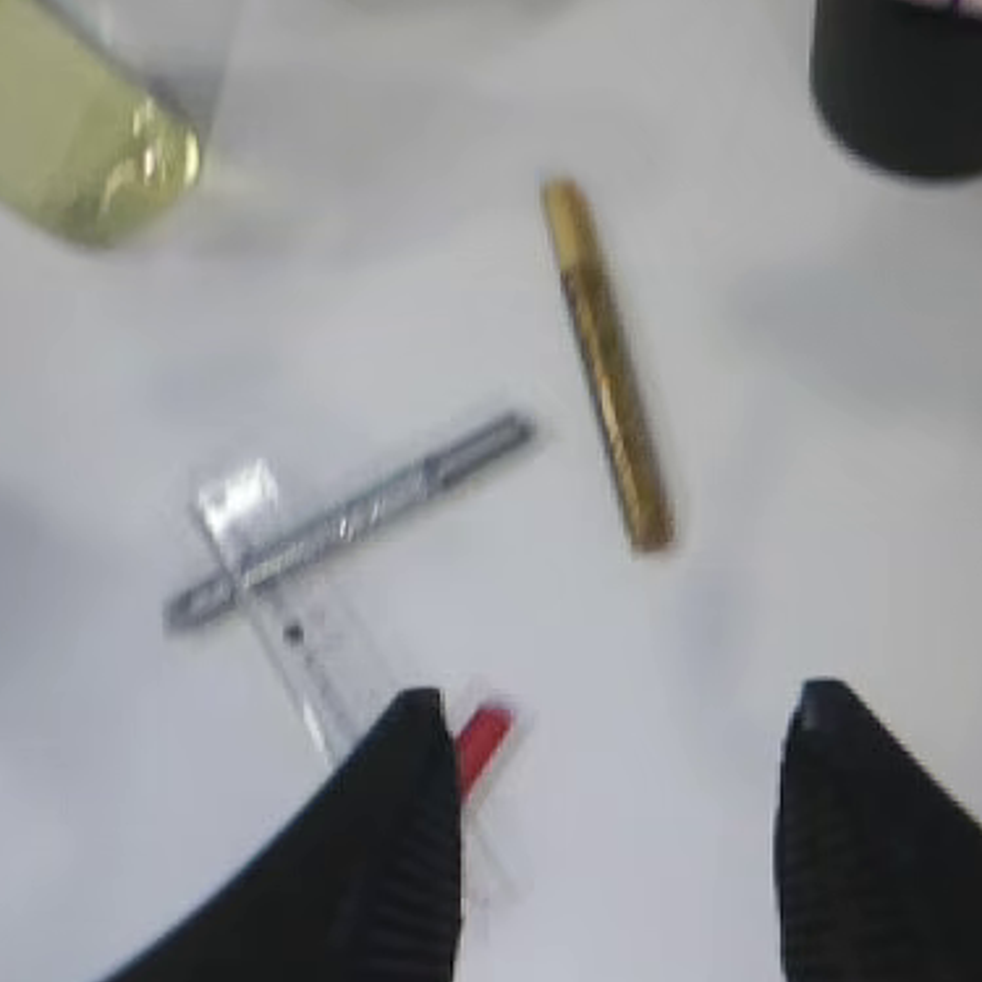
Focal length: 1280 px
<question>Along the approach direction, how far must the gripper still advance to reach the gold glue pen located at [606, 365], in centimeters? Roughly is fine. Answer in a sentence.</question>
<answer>The forward distance from the fingertips along the approach axis to the gold glue pen located at [606, 365] is 28 centimeters.</answer>
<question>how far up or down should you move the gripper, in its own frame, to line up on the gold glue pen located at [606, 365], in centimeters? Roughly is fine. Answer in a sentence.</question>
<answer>For the arm to point straight at the gold glue pen located at [606, 365], its up/down shift in the tool frame is 7 centimeters down.</answer>
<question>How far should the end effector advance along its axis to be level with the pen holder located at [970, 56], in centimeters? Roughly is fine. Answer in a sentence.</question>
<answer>The along-axis distance from the fingertips to the pen holder located at [970, 56] works out to 24 centimeters.</answer>
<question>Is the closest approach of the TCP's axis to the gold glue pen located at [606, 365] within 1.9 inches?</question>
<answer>No</answer>
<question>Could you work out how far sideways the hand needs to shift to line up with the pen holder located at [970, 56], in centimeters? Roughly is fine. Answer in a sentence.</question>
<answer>I need to move sideways to line up with the pen holder located at [970, 56], and the move is 10 centimeters right.</answer>
